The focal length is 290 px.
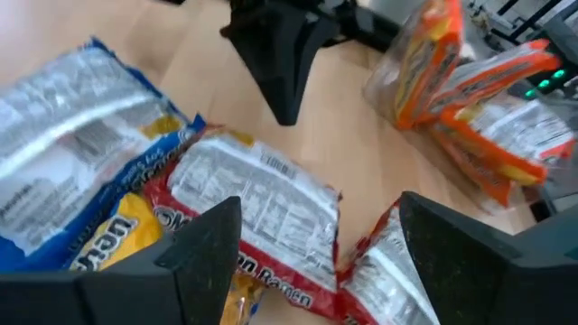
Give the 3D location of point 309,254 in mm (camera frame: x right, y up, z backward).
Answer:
(12, -55, -177)

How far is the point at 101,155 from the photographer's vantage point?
0.558 ft

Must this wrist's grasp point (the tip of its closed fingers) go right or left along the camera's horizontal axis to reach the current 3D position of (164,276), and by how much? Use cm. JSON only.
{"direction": "left", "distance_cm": 3.5}

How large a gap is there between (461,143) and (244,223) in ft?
0.975

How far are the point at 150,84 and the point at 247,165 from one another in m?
0.100

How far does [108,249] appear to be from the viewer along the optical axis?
0.505ft

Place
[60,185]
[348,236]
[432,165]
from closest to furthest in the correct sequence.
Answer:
[60,185] < [348,236] < [432,165]

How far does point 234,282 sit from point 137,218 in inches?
2.64

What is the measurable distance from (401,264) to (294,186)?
0.101 m

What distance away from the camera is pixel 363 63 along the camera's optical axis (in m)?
0.409

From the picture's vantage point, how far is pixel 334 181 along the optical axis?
0.911ft

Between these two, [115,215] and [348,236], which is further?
[348,236]

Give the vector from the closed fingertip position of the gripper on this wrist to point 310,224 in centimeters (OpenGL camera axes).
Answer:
(0.3, -2.1, -8.0)

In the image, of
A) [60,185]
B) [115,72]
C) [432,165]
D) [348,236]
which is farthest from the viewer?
[432,165]

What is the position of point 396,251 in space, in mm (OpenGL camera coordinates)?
(82, -67, -222)

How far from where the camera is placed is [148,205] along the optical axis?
0.174m

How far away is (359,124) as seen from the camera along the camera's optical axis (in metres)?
0.337

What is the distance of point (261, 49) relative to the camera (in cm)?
19.9

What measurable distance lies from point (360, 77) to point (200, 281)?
0.367m

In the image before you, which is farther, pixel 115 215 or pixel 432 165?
pixel 432 165

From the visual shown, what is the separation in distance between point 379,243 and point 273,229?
0.096 meters

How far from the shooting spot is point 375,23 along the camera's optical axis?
0.434m

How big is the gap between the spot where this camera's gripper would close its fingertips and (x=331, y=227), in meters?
0.092

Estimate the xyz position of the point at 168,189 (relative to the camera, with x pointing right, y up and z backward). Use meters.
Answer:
(-0.068, -0.014, -0.164)

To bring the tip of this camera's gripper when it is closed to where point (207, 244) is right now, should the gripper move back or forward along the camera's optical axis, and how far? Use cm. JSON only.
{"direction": "back", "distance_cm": 3.5}

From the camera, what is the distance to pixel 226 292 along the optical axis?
0.298ft

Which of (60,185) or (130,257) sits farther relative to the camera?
(60,185)
